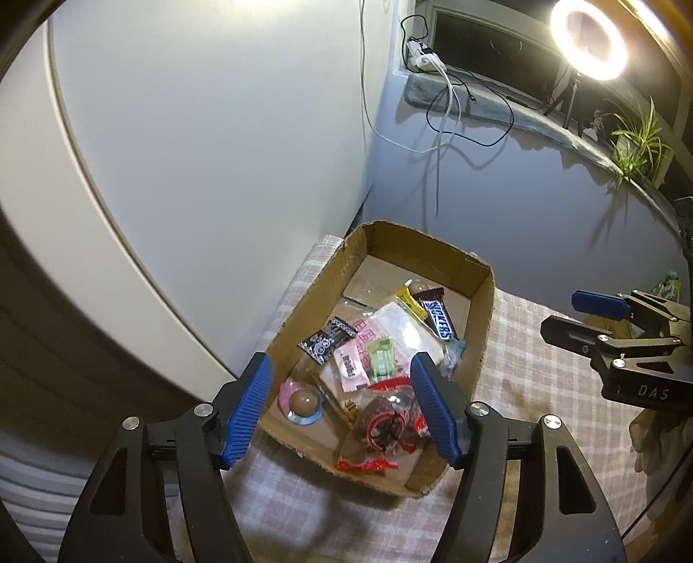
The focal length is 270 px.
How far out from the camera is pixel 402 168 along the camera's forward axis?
64.3 cm

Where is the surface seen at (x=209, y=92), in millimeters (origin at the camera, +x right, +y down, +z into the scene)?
(-77, -115, 111)

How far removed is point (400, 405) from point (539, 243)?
729 millimetres

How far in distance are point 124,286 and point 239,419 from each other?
9.2cm

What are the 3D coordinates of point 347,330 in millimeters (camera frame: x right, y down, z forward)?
(6, 38, 237)

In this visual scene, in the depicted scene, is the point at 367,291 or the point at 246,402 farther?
the point at 367,291

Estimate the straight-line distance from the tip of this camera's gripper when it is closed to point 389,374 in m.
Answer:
0.096

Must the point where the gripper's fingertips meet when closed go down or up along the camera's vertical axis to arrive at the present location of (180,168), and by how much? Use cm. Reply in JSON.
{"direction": "up", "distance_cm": 10.2}

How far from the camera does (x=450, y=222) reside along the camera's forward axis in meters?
0.709

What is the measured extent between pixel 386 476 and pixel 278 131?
0.323 meters

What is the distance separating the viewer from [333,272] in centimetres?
28.2

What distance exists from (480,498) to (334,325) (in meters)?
0.201

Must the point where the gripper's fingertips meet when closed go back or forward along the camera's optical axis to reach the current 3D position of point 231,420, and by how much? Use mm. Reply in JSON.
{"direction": "back", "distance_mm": 60}

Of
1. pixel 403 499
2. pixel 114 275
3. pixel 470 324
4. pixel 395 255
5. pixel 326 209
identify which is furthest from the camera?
pixel 326 209

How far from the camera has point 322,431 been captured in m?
0.223

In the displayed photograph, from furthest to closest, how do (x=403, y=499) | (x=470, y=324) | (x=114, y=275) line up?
1. (x=470, y=324)
2. (x=403, y=499)
3. (x=114, y=275)

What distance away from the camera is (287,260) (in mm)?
322

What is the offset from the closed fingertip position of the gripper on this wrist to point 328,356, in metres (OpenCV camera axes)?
(-0.011, 0.022, 0.086)

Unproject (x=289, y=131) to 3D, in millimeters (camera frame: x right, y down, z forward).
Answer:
(-49, -147, 216)

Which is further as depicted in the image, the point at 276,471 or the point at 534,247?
the point at 534,247

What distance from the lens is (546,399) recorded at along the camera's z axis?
23.8cm

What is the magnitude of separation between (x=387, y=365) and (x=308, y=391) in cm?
7.9

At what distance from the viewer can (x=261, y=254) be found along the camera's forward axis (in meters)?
0.253

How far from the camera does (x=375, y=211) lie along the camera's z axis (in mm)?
783

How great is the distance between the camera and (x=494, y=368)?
26.6 cm
